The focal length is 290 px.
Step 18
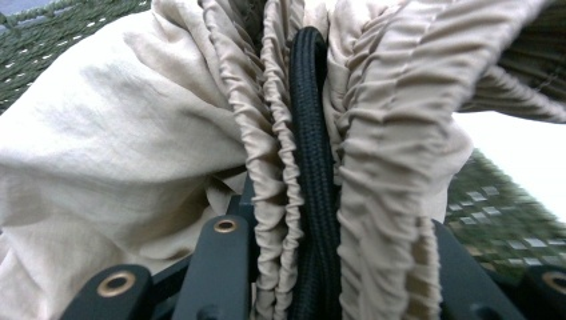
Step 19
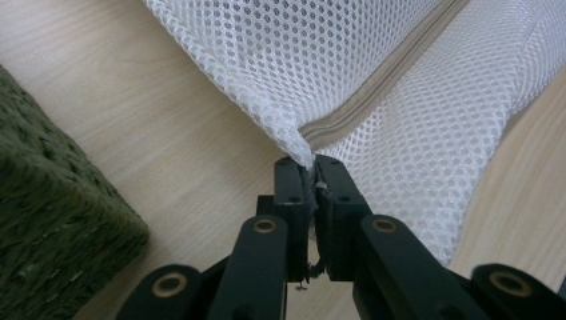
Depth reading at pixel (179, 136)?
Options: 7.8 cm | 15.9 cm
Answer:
15.9 cm
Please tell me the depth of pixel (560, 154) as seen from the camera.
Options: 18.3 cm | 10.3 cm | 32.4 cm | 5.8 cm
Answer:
18.3 cm
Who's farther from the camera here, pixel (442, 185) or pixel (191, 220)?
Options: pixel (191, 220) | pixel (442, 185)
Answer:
pixel (191, 220)
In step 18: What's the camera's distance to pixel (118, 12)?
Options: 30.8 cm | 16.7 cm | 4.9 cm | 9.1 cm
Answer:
30.8 cm
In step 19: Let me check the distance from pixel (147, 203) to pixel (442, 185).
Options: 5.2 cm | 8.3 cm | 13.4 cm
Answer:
13.4 cm
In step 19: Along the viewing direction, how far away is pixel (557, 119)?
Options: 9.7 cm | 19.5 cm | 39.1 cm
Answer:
19.5 cm
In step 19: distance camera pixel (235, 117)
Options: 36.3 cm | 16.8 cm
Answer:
16.8 cm
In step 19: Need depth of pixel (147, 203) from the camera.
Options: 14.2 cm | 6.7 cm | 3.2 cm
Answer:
14.2 cm
